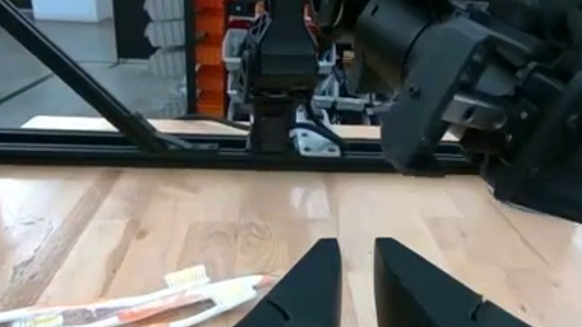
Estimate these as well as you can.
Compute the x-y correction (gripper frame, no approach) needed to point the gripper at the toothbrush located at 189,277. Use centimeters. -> left: 10.4, down: 15.6
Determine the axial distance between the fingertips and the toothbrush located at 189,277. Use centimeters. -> 23.6
